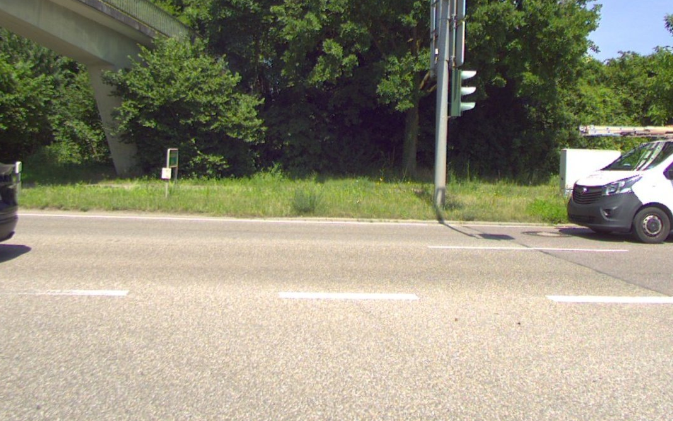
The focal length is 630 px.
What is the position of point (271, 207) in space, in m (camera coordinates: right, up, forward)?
(-1.52, 0.07, 14.43)

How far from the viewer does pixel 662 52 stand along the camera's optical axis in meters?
26.4

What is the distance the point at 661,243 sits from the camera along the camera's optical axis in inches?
446

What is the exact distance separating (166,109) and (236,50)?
5039 millimetres

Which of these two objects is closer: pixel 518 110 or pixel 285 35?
pixel 285 35

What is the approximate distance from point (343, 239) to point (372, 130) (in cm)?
1887

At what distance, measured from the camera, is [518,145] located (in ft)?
86.5

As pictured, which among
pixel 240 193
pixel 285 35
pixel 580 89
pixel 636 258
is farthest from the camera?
pixel 580 89

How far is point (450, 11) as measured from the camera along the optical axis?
52.7 feet

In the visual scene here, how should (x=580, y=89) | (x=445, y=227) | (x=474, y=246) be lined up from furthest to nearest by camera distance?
(x=580, y=89)
(x=445, y=227)
(x=474, y=246)

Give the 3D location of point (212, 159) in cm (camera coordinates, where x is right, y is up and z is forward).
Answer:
(-429, 170, 2138)

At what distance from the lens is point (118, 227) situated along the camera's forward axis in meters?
11.5

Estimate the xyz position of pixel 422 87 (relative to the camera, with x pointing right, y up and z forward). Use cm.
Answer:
(328, 454, 2395)

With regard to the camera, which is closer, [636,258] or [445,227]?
[636,258]

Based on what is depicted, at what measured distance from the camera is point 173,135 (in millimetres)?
21605

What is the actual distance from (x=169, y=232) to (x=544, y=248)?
6232mm

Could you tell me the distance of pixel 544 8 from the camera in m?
21.2

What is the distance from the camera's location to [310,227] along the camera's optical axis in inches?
482

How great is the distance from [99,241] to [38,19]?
10.7 meters

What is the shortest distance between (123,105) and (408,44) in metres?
10.0

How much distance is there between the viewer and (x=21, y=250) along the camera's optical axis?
8.62 m

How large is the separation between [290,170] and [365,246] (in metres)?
14.0

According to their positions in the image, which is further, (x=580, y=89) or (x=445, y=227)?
(x=580, y=89)
